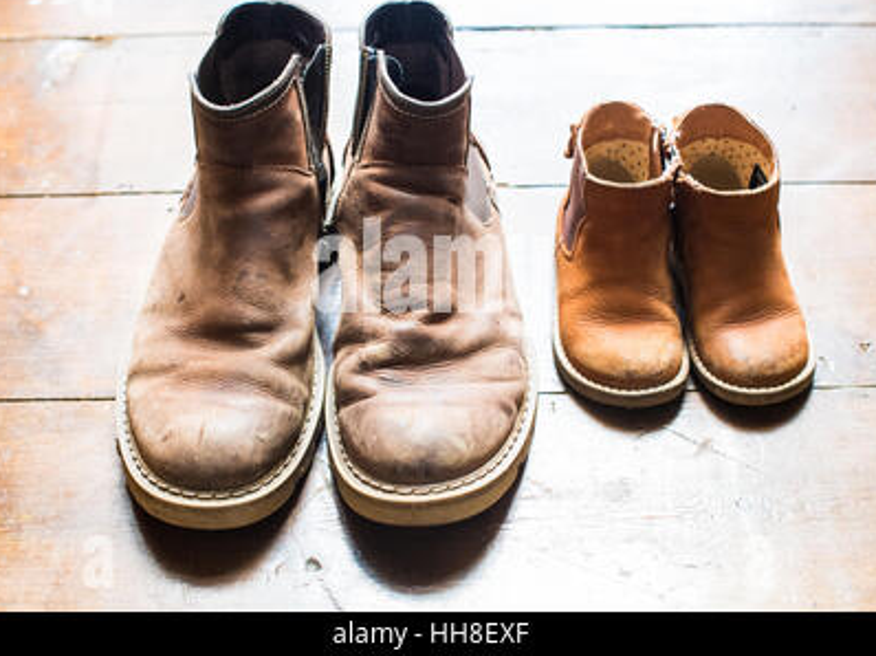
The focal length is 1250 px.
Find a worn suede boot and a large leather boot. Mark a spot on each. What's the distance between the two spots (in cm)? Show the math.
Worn suede boot: at (236, 285), depth: about 69.3 cm
Large leather boot: at (423, 291), depth: about 69.7 cm
Gap in the image plane: about 10.4 cm
Depth gap = 69.7 - 69.3 = 0.4 cm
Straight-line distance = sqrt(gap in the image plane^2 + depth gap^2) = sqrt(10.4^2 + 0.4^2) = 10.4 cm
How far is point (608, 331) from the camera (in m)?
0.721
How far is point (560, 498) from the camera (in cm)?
68.1
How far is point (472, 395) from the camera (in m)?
0.673
